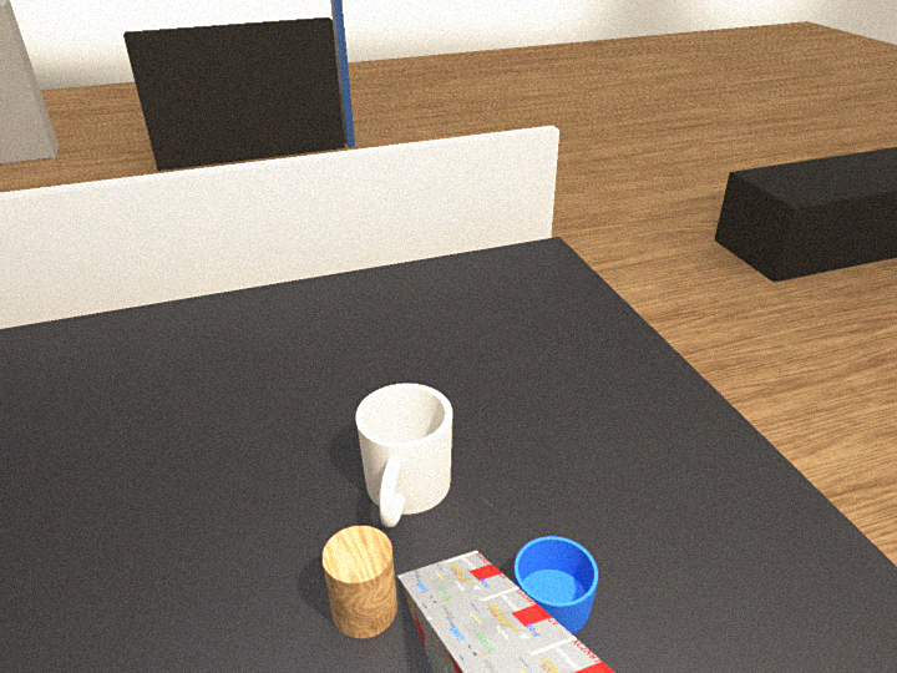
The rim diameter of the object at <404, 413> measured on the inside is 0.063 meters.
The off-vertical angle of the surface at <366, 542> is 90 deg.
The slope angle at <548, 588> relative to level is 0 deg.
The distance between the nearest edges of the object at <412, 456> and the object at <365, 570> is 0.024 meters.
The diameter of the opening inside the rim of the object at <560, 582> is 0.049 meters.
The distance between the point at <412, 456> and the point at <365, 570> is 0.098 meters.
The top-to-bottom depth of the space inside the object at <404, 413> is 0.069 meters.
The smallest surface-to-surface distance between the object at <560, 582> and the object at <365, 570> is 0.079 meters.
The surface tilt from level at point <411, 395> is 89 deg.
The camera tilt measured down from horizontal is 35 deg.
